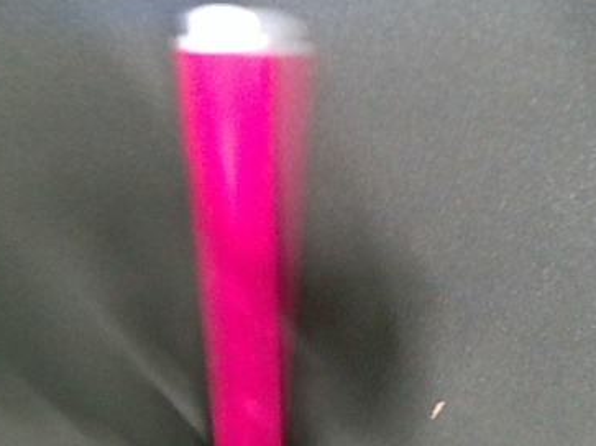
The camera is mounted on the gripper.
Query: Work out how far the pink marker at (243, 294) is from the camera's viewpoint. (Unit: centimetres)
Result: 12.1
Query: Judge whether the point at (383, 307) lies more than 25 cm away from the camera.
Result: No
Query: I'd like to know the distance between the point at (383, 307) and the pink marker at (243, 294). (Unit: centimetres)
Result: 3.0
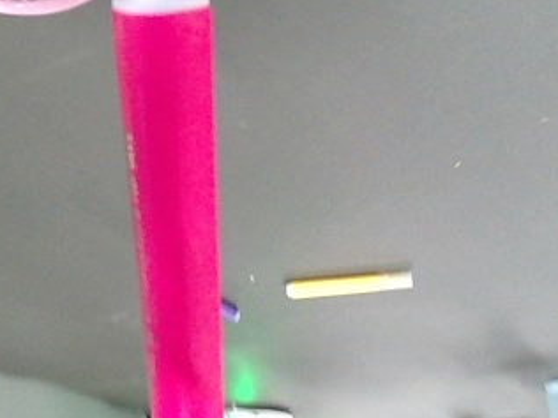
Query: Work out how far the slim hot-pink felt marker at (165, 235) is from the camera's viewpoint. (Unit: centimetres)
Result: 10.9
Query: Judge whether the point at (166, 78) lies more than 22 cm away from the camera.
Result: No
Query: I'd like to know the distance between the slim hot-pink felt marker at (165, 235) and the point at (491, 311). (Unit: centimetres)
Result: 73.9
